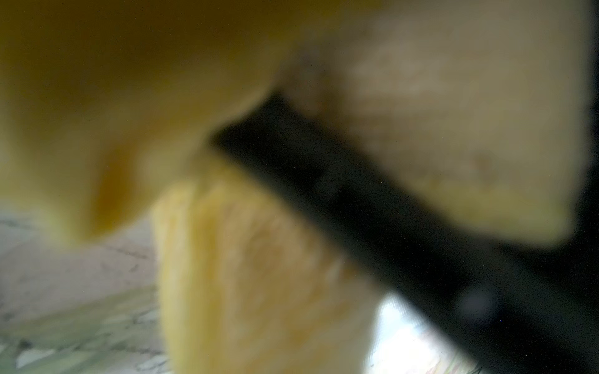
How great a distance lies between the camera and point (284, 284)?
0.060 m

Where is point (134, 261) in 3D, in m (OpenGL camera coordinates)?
(-0.045, -0.021, -0.058)

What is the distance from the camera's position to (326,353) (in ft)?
0.197

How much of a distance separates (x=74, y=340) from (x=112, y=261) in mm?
25

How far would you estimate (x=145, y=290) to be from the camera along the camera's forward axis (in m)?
0.062

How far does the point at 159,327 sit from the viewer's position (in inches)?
2.67

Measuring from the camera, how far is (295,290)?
2.37 inches

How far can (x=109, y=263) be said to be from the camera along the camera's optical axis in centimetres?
5.6

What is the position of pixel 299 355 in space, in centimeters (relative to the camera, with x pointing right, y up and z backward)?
(0.1, -4.4, -5.7)

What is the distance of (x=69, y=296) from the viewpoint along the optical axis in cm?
5.4

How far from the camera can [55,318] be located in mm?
54

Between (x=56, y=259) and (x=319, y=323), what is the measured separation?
0.226 ft

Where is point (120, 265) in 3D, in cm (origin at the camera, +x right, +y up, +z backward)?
(-4.8, -2.1, -5.7)

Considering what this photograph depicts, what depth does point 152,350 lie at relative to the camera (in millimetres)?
69

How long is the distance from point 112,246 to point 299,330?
54 mm
